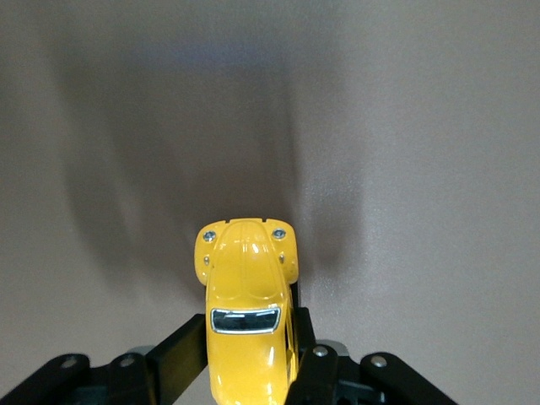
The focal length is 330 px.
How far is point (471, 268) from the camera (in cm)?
15.9
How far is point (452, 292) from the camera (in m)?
0.162
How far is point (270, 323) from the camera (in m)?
0.133
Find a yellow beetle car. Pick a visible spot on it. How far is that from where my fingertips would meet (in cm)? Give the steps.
Where the fingertips would meet: at (250, 322), depth ≈ 16.4 cm
Yellow beetle car: at (245, 315), depth ≈ 13.3 cm
Ahead = object depth - fingertip depth = 13.3 - 16.4 = -3.1 cm
Right of the fingertips ≈ 0.0 cm
Down from the fingertips ≈ -1.4 cm
Total distance = sqrt(ahead^2 + right^2 + down^2) = sqrt((-3.1)^2 + 0.0^2 + (-1.4)^2) = 3.4 cm
